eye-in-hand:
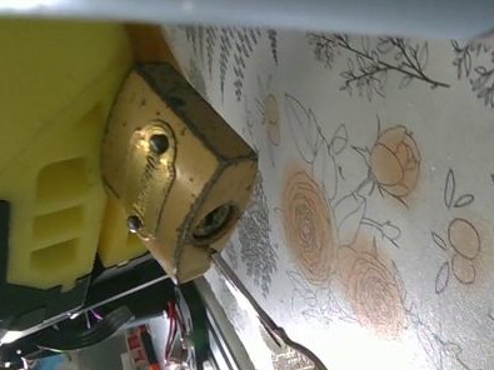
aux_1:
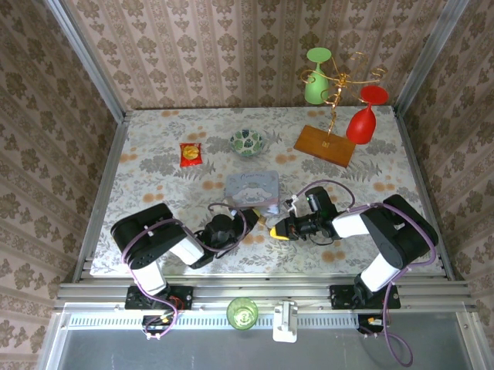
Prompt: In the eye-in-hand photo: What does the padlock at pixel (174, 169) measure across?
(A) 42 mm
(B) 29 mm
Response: B

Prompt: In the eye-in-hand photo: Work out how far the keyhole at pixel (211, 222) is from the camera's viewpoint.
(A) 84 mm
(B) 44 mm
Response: A

